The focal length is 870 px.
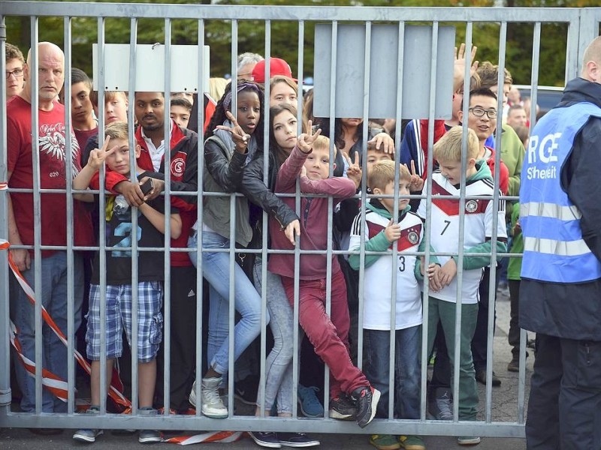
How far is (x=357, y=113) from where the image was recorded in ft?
15.0

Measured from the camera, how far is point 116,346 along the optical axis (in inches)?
191

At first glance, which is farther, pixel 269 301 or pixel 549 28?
pixel 549 28

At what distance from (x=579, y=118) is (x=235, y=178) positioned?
5.58ft

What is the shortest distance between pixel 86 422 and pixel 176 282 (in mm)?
912

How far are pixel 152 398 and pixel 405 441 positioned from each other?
1436 millimetres

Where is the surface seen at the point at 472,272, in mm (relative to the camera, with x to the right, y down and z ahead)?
(959, 265, 4863)

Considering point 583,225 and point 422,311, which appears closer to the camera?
point 583,225

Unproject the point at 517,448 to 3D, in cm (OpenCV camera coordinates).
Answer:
(121, 124, 486)

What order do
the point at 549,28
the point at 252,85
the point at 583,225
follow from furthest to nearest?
the point at 549,28 > the point at 252,85 > the point at 583,225

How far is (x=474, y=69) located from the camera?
541 cm

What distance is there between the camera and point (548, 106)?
1188cm

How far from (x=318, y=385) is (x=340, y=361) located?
0.79m

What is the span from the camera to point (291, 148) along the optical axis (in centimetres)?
473

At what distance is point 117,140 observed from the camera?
15.4ft

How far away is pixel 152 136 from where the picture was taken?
495 centimetres

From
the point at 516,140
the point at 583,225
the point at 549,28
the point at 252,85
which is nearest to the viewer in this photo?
the point at 583,225

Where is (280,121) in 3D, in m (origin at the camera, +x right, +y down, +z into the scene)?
(-0.11, -0.56, 4.70)

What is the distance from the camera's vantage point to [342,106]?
4582 millimetres

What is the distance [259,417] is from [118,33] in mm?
11025

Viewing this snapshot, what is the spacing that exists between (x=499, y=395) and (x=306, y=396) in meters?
1.54

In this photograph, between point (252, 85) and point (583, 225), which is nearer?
point (583, 225)

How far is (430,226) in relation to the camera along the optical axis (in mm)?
4633
